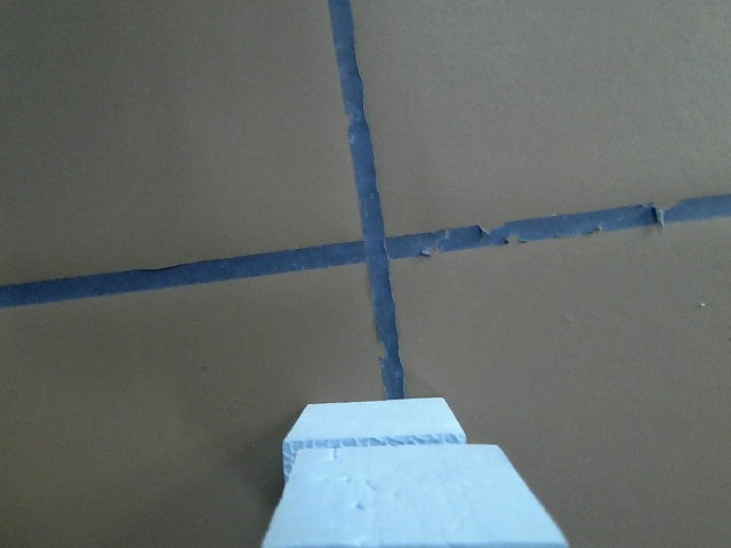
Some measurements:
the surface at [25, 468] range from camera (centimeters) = 23.1
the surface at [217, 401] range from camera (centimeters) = 23.3
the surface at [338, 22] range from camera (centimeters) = 24.1
